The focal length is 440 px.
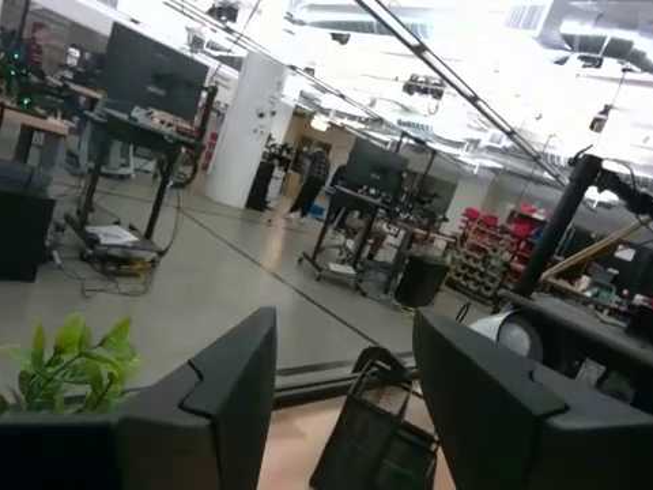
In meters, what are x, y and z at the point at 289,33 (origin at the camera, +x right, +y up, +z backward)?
(-0.418, 2.322, -4.825)

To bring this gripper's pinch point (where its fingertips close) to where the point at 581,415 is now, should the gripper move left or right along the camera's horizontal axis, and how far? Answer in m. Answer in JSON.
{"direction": "right", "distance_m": 0.028}

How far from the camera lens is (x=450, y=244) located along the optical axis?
186.35 inches

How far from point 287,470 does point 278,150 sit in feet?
16.241

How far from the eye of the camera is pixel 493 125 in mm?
4783

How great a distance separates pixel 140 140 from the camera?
2.659m

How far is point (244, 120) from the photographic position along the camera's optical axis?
4786 mm

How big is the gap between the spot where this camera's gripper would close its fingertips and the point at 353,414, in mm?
349

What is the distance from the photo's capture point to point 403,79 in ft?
16.065

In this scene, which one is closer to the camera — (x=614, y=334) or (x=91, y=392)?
(x=91, y=392)

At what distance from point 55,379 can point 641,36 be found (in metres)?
3.934

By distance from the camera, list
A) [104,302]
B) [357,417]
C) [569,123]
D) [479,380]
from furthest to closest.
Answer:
[569,123] > [104,302] > [357,417] > [479,380]

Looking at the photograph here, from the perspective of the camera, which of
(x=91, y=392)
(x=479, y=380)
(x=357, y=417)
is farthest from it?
(x=357, y=417)

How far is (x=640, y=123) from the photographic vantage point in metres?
4.259

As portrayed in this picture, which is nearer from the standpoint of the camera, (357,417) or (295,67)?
(357,417)

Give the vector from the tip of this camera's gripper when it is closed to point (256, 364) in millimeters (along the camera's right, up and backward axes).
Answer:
(-18, -1, 31)

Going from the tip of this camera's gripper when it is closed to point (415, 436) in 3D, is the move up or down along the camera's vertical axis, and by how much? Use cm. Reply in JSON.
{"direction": "down", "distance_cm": 19.3}

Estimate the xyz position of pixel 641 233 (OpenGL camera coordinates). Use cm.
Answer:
(84.8, 3.1, -121.7)

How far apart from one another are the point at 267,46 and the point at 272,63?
10.32 inches

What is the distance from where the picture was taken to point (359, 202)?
4.310m

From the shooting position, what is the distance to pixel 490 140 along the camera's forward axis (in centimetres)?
485.9

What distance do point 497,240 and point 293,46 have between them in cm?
302.7

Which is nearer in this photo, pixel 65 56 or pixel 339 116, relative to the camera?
pixel 65 56

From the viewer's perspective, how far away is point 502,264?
4.523 metres

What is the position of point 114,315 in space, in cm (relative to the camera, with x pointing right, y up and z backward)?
(-110.2, -36.4, -223.2)

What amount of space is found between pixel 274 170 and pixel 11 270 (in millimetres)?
3359

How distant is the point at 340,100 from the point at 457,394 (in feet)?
17.164
